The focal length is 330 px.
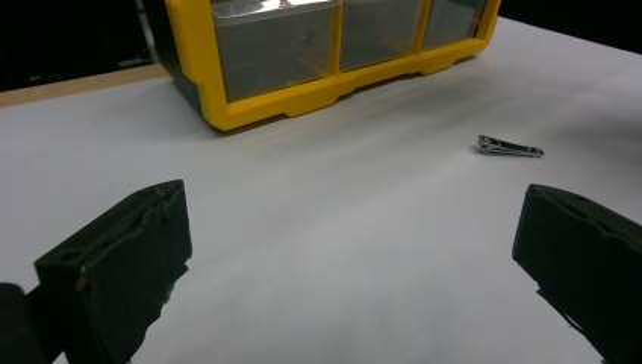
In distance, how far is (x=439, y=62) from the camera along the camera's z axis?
0.407 metres

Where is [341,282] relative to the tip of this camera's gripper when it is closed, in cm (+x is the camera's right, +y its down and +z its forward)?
(0.2, 4.9, 7.3)

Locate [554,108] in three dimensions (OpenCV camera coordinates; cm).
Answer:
(25.3, -8.0, 35.2)

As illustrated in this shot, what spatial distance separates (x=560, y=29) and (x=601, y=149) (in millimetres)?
457

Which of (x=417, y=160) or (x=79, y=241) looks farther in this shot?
(x=417, y=160)

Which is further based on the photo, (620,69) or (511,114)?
(620,69)

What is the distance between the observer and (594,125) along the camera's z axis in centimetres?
32.9

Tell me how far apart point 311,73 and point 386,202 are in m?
0.157

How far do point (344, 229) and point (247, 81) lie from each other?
16.0 cm

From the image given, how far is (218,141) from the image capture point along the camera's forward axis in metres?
0.287

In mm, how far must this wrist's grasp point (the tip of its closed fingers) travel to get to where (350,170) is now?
151

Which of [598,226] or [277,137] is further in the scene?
[277,137]

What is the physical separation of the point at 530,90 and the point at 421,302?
33.1 centimetres

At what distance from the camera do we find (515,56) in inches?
18.26

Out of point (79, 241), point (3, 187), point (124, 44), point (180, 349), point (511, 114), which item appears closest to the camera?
point (79, 241)

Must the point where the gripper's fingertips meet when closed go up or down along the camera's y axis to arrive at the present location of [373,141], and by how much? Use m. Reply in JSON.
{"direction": "up", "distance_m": 0.044}

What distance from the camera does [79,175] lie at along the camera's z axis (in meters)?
0.248

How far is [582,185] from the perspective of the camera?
0.257m

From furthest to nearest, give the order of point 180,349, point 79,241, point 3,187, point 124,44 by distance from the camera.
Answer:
point 124,44 > point 3,187 > point 180,349 > point 79,241

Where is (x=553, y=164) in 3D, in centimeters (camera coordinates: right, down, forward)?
(19.7, -1.5, 27.7)

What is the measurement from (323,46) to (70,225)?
248 millimetres

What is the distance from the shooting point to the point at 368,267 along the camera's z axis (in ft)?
0.639

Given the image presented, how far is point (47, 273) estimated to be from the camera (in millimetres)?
54

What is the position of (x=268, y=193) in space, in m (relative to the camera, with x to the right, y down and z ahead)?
(-0.038, 0.008, 0.240)

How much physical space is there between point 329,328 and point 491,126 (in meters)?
0.258

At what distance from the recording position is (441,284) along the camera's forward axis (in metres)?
0.188

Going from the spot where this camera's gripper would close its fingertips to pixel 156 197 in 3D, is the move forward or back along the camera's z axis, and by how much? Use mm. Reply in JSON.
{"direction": "back", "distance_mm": 36}
